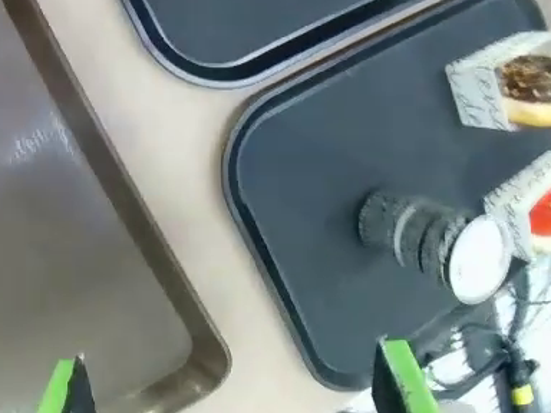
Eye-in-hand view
[request] What's the depth to the surface at column 270, row 324 in metres? Tell me briefly.
[reply] Maybe 0.389 m.
[request] what is distance of the surface at column 0, row 174 to the camera
[metres] Answer in a sentence.
[reply] Its depth is about 0.287 m.
[request] What's farther from the viewpoint: the surface at column 487, row 278 or the surface at column 538, row 35? Answer in a sentence.
[reply] That would be the surface at column 538, row 35.
[request] What's the depth to the surface at column 142, row 227 in metres? Answer in a sentence.
[reply] It's about 0.324 m away.
[request] Give an estimate of the distance between the surface at column 320, row 89 and the surface at column 270, row 324. [metres] Tell me briefly.
[reply] Roughly 0.179 m.
